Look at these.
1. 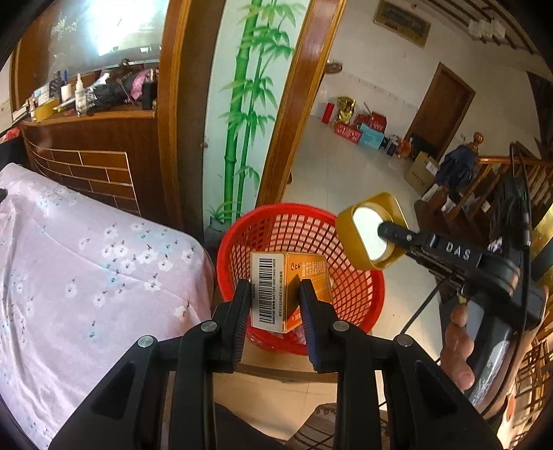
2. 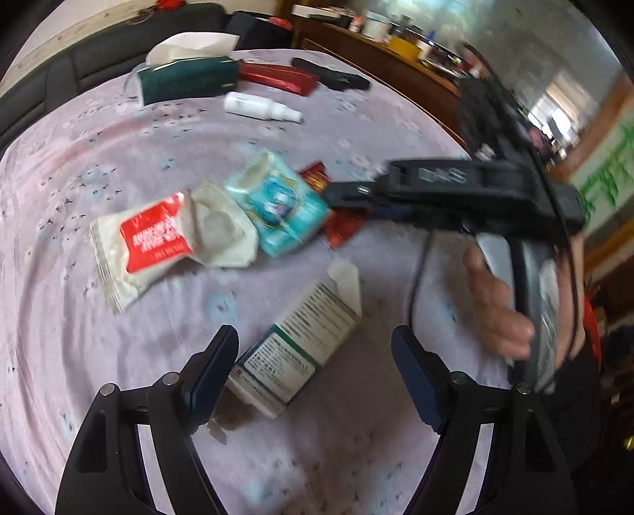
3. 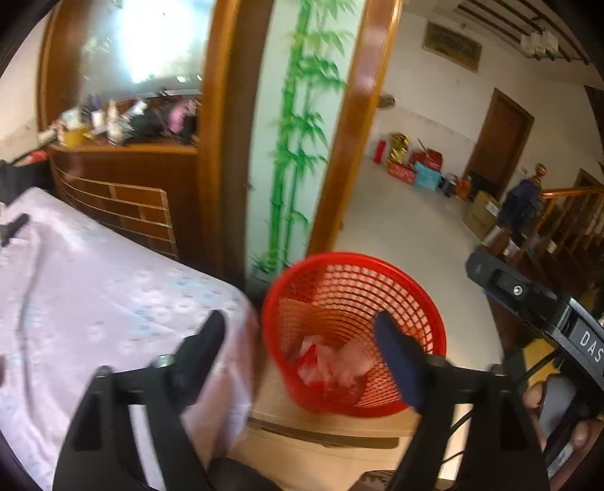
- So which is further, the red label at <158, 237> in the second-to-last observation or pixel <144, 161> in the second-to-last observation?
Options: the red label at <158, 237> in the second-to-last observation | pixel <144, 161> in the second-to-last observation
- pixel <144, 161> in the second-to-last observation
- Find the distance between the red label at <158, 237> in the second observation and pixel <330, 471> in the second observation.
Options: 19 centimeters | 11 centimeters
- 19 centimeters
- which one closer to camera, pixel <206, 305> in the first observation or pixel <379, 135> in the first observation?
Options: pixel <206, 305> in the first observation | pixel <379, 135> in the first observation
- pixel <206, 305> in the first observation
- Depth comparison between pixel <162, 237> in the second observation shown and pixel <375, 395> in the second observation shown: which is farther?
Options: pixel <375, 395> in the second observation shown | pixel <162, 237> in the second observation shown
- pixel <375, 395> in the second observation shown
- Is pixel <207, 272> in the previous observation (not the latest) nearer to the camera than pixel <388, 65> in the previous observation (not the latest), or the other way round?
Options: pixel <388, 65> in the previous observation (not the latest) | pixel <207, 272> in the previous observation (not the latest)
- pixel <207, 272> in the previous observation (not the latest)
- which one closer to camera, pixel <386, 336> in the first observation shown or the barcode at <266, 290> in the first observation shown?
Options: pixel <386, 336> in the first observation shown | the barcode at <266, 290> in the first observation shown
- the barcode at <266, 290> in the first observation shown
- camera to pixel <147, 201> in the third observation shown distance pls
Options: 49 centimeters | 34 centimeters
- 49 centimeters
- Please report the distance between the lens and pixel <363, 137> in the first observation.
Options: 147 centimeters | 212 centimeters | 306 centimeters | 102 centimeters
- 306 centimeters
